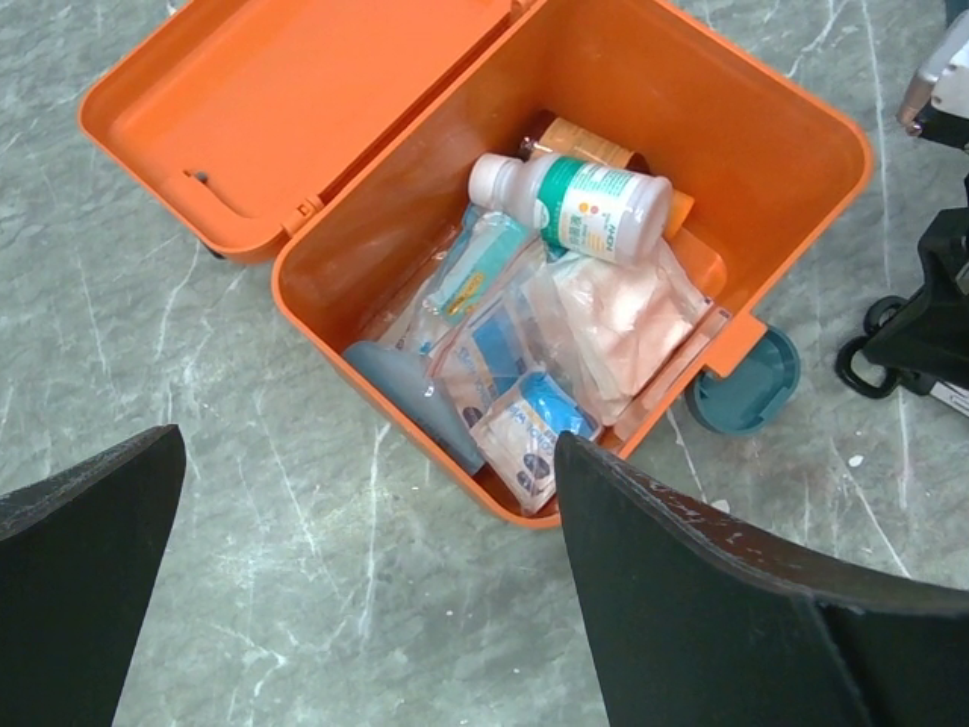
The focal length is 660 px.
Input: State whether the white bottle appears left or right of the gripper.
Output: right
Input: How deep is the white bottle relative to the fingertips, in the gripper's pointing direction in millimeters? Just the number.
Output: 178
